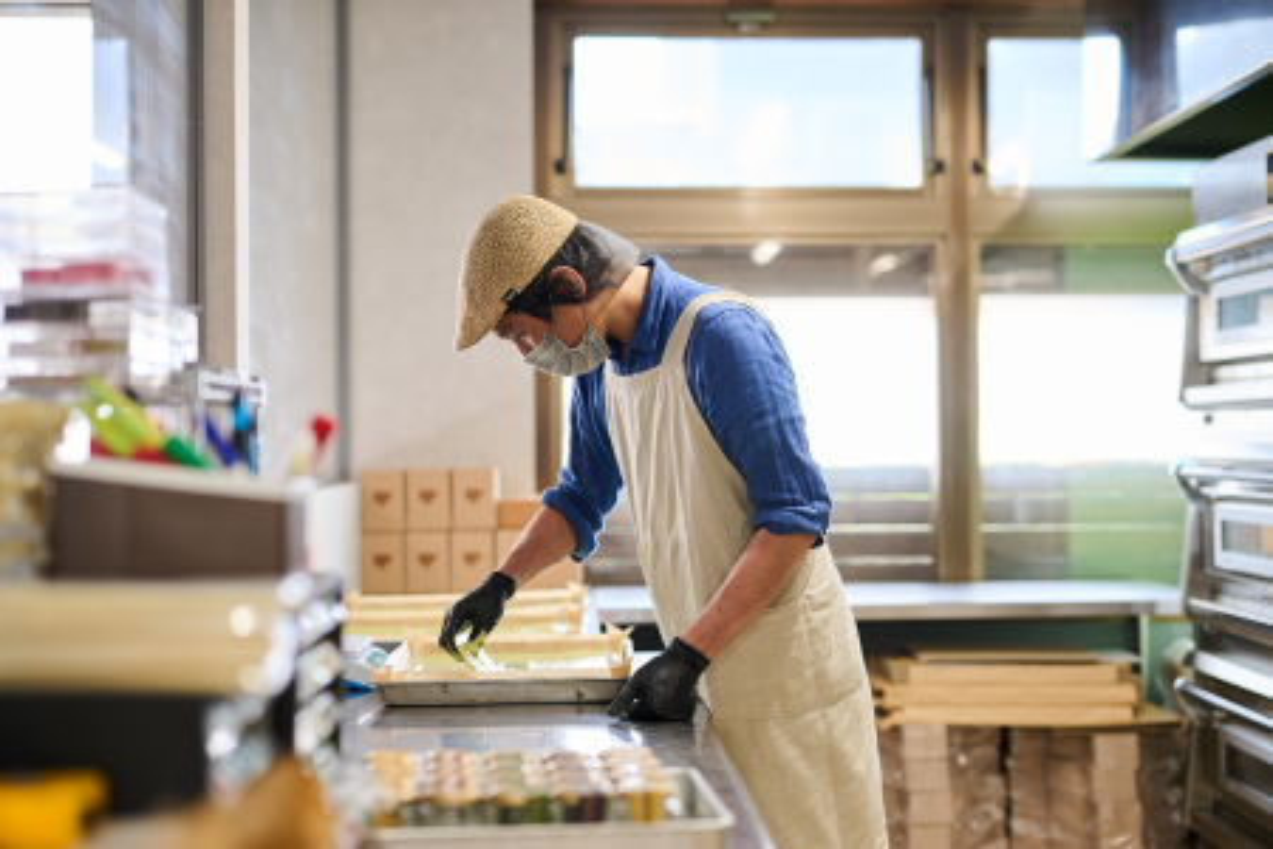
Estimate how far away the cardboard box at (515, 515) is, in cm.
311.3
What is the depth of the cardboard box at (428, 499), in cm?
312.1
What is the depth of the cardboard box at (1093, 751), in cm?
299.6
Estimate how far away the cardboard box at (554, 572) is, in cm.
304.1
